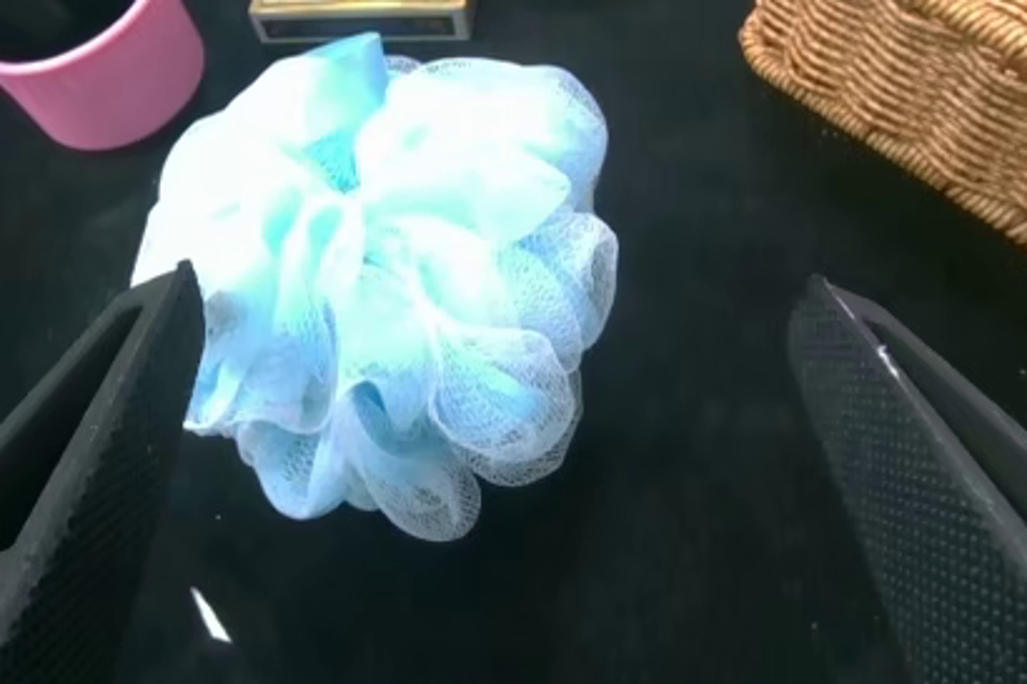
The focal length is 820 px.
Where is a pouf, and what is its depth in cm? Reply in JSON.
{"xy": [392, 281], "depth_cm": 18.4}
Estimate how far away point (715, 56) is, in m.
0.32
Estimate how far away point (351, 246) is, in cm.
18.6
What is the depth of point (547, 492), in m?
0.26
